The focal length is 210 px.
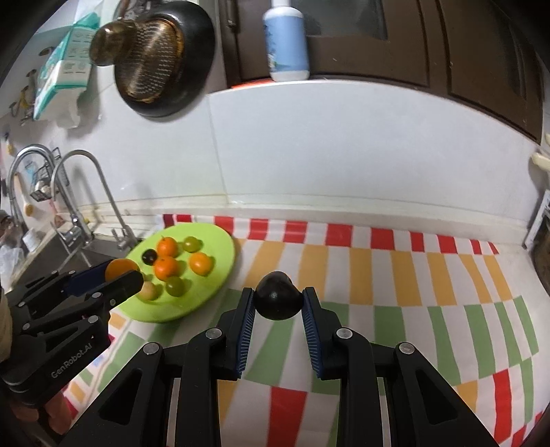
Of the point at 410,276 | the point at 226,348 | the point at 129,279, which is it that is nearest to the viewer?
the point at 226,348

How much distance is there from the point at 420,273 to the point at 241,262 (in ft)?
0.90

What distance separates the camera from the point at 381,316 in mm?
219

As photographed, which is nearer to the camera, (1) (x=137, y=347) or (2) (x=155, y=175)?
(1) (x=137, y=347)

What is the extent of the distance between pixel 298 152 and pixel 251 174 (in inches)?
3.41

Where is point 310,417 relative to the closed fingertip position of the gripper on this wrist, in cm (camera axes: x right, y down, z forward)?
(2.8, 13.0, 1.1)

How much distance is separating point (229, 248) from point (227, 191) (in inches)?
4.56

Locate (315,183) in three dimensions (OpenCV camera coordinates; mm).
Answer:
(59, -85, 326)

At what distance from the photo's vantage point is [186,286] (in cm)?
27.7

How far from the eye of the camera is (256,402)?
6.18 inches

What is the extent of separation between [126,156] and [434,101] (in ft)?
1.92

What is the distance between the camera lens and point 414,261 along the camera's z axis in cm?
27.9

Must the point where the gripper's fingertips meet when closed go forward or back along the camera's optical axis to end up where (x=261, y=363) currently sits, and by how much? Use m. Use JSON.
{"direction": "forward", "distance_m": 0.062}

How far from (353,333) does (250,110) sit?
30.7 cm

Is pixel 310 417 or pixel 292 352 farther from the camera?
pixel 292 352

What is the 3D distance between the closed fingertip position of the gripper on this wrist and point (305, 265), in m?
0.17

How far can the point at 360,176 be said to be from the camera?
302mm

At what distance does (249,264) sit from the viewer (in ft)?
1.02

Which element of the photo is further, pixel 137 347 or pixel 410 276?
pixel 410 276

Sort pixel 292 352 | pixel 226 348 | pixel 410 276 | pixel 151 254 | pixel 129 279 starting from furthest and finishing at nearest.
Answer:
pixel 151 254 > pixel 410 276 > pixel 292 352 > pixel 129 279 > pixel 226 348

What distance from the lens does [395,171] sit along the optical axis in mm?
281

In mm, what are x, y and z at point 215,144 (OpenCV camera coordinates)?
(-103, -151, 316)

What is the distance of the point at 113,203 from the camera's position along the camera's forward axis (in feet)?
1.06

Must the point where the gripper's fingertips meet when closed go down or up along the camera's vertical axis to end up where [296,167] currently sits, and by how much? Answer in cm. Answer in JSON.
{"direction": "up", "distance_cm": 14.3}

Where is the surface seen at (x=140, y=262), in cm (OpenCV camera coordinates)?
(-24.6, 4.7, 31.8)

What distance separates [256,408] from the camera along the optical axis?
0.497 ft

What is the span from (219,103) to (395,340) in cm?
39.8
